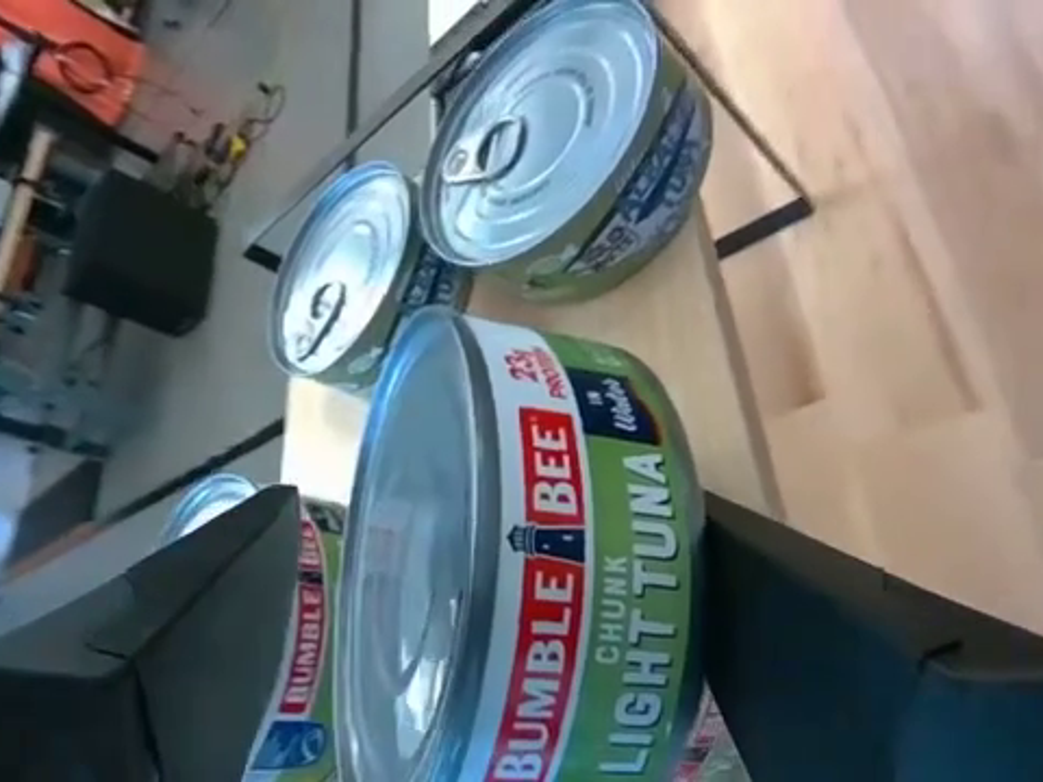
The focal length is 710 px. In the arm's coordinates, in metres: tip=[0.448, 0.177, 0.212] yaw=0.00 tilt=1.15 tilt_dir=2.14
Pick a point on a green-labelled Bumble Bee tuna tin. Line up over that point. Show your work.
Green-labelled Bumble Bee tuna tin: pixel (566, 166)
Where the gripper would land: (964, 670)
Gap right in the picture ~ -0.002 m
Gap up in the picture ~ 0.109 m
Picture right, in the arm's axes = (cos(yaw), sin(yaw)) = (cos(0.00), sin(0.00)) = (1.000, 0.000)
Picture up, in the arm's axes = (-sin(yaw), cos(yaw)) = (0.000, 1.000)
Move = gap right * picture right + gap up * picture up = -0.002 * (1.000, 0.000) + 0.109 * (0.000, 1.000) = (-0.002, 0.109) m
Goal = tip + move = (0.448, 0.177) + (-0.002, 0.109) = (0.446, 0.286) m
Distance to move = sqrt((-0.002)**2 + 0.109**2) = 0.109 m
Lined up before the move (within 0.02 m)? 0.109 >= 0.02, so no
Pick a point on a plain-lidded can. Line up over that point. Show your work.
Plain-lidded can: pixel (363, 272)
Where the gripper would land: (964, 670)
Gap right in the picture ~ -0.087 m
Gap up in the picture ~ 0.125 m
Picture right, in the arm's axes = (cos(yaw), sin(yaw)) = (cos(0.00), sin(0.00)) = (1.000, 0.000)
Picture up, in the arm's axes = (-sin(yaw), cos(yaw)) = (0.000, 1.000)
Move = gap right * picture right + gap up * picture up = -0.087 * (1.000, 0.000) + 0.125 * (0.000, 1.000) = (-0.087, 0.125) m
Goal = tip + move = (0.448, 0.177) + (-0.087, 0.125) = (0.361, 0.302) m
Distance to move = sqrt((-0.087)**2 + 0.125**2) = 0.152 m
Lined up before the move (within 0.02 m)? 0.152 >= 0.02, so no
